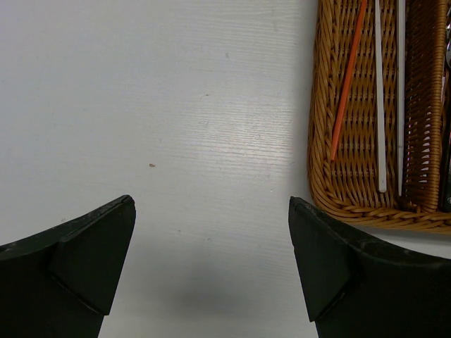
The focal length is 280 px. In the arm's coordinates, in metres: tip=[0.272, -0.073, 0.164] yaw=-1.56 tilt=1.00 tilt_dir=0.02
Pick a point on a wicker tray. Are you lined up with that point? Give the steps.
Wicker tray: pixel (343, 184)
Spot straight below the gripper: (219, 203)
Offset right in the image ≈ 0.130 m
Offset up in the image ≈ 0.020 m
Image right, in the arm's axes = (cos(yaw), sin(yaw)) = (cos(-1.56), sin(-1.56)) = (0.011, -1.000)
Image up, in the arm's axes = (-sin(yaw), cos(yaw)) = (1.000, 0.011)
Move = offset right × image right + offset up × image up = 0.130 × (0.011, -1.000) + 0.020 × (1.000, 0.011) = (0.021, -0.130) m
Target = tip + move = (0.272, -0.073) + (0.021, -0.130) = (0.293, -0.203) m
Length of the move = √(0.021² + (-0.130)²) = 0.132 m
Lined up (within 0.02 m)? 0.132 ≥ 0.02, so no
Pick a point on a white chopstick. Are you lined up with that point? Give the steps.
White chopstick: pixel (379, 84)
Spot straight below the gripper: (219, 203)
Offset right in the image ≈ 0.170 m
Offset up in the image ≈ 0.125 m
Image right, in the arm's axes = (cos(yaw), sin(yaw)) = (cos(-1.56), sin(-1.56)) = (0.011, -1.000)
Image up, in the arm's axes = (-sin(yaw), cos(yaw)) = (1.000, 0.011)
Move = offset right × image right + offset up × image up = 0.170 × (0.011, -1.000) + 0.125 × (1.000, 0.011) = (0.127, -0.169) m
Target = tip + move = (0.272, -0.073) + (0.127, -0.169) = (0.399, -0.242) m
Length of the move = √(0.127² + (-0.169)²) = 0.211 m
Lined up (within 0.02 m)? 0.211 ≥ 0.02, so no
